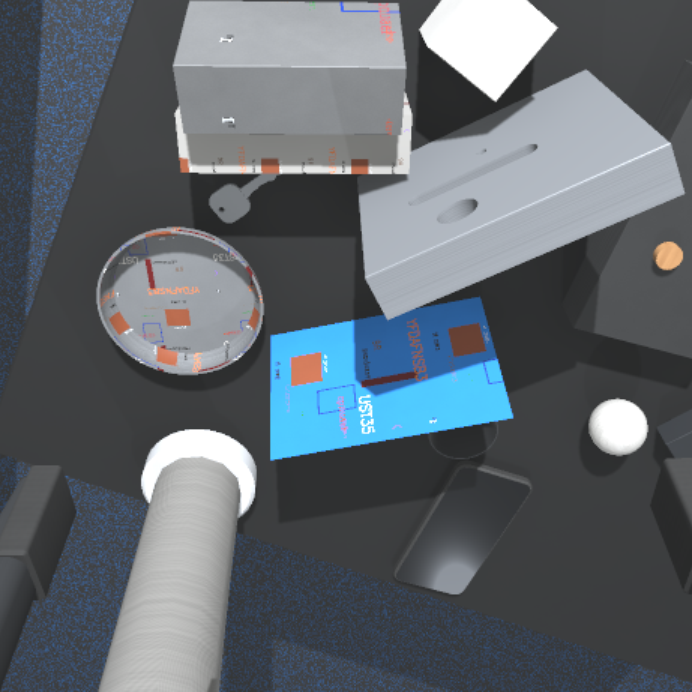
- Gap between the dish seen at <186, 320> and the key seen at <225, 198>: 11 mm
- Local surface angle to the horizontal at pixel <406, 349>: 77 degrees
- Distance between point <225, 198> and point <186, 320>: 98 mm
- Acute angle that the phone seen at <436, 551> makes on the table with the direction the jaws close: 67 degrees
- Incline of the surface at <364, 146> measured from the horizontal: 0 degrees
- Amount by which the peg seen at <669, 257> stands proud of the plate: 6 mm
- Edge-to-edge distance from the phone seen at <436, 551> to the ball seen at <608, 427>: 69 mm
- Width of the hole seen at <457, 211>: 23 mm
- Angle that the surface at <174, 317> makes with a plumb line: 90 degrees
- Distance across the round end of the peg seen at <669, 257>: 17 mm
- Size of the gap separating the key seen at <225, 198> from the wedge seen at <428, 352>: 93 mm
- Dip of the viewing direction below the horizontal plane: 58 degrees
